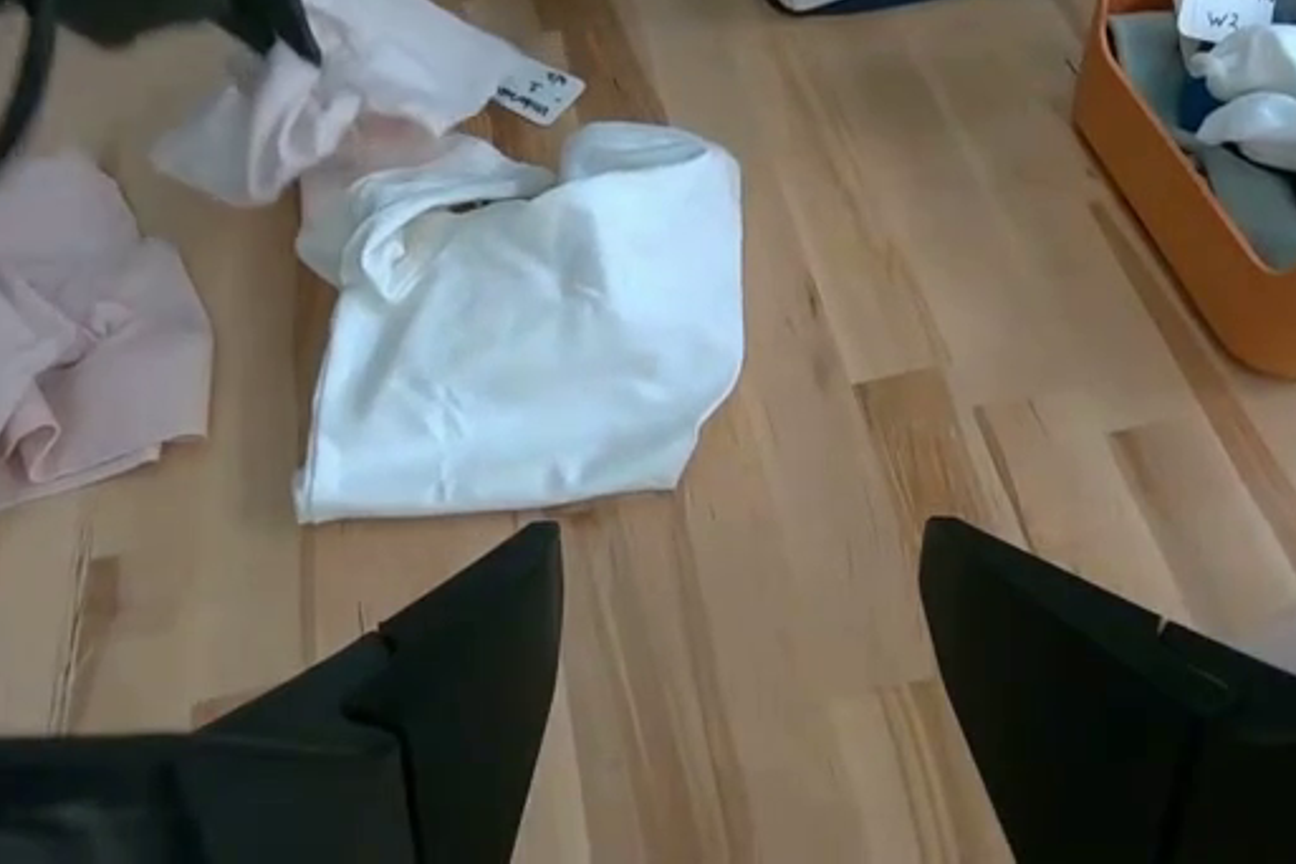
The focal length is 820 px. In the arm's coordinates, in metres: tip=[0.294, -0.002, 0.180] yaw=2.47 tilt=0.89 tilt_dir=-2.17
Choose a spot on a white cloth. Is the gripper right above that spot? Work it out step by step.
White cloth: pixel (524, 334)
Where the gripper would land: (759, 751)
Error right in the picture: about -0.086 m
Error up in the picture: about 0.151 m
Picture right, in the arm's axes = (cos(yaw), sin(yaw)) = (cos(2.47), sin(2.47)) = (-0.783, 0.622)
Picture up, in the arm's axes = (-sin(yaw), cos(yaw)) = (-0.622, -0.783)
Move = error right * picture right + error up * picture up = -0.086 * (-0.783, 0.622) + 0.151 * (-0.622, -0.783) = (-0.027, -0.172) m
Goal = tip + move = (0.294, -0.002) + (-0.027, -0.172) = (0.267, -0.174) m
Length of the move = sqrt((-0.027)^2 + (-0.172)^2) = 0.174 m
Lined up (within 0.02 m)? 0.174 >= 0.02, so no
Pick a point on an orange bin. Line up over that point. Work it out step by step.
Orange bin: pixel (1193, 258)
Where the gripper would land: (759, 751)
Error right in the picture: about 0.187 m
Error up in the picture: about 0.184 m
Picture right, in the arm's axes = (cos(yaw), sin(yaw)) = (cos(2.47), sin(2.47)) = (-0.783, 0.622)
Picture up, in the arm's axes = (-sin(yaw), cos(yaw)) = (-0.622, -0.783)
Move = error right * picture right + error up * picture up = 0.187 * (-0.783, 0.622) + 0.184 * (-0.622, -0.783) = (-0.261, -0.028) m
Goal = tip + move = (0.294, -0.002) + (-0.261, -0.028) = (0.033, -0.030) m
Length of the move = sqrt((-0.261)^2 + (-0.028)^2) = 0.262 m
Already lined up (within 0.02 m)? 0.262 >= 0.02, so no
